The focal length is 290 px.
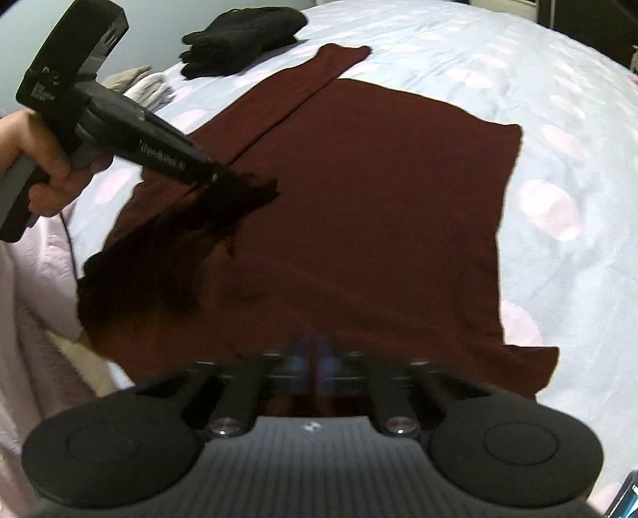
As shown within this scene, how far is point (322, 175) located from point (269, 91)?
0.210 m

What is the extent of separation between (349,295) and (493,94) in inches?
14.82

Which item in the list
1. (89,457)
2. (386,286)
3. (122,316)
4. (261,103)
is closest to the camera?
(89,457)

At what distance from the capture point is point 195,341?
0.198 meters

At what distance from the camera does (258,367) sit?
0.282 feet

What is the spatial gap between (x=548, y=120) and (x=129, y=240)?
1.753 ft

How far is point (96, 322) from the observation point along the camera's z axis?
0.225m

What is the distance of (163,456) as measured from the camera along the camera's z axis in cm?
4.3

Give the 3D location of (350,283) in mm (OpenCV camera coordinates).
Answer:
(25, 10, 197)

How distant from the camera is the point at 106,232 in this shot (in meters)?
0.304

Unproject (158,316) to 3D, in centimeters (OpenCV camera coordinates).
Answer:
(-12.5, 3.9, 21.6)

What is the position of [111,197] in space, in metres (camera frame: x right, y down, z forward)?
(-0.288, -0.102, 0.346)

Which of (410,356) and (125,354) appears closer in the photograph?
(410,356)

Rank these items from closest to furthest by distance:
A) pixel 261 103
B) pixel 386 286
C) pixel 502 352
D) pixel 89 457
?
pixel 89 457
pixel 502 352
pixel 386 286
pixel 261 103

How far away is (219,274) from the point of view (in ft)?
0.717

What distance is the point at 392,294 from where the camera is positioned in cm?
18.6

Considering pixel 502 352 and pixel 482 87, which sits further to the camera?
pixel 482 87

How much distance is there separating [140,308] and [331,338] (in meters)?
0.165

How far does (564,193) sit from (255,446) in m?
0.322

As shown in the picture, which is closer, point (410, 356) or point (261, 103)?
point (410, 356)

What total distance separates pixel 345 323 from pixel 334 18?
990mm

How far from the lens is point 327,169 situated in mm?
262

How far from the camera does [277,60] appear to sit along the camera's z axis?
484 millimetres
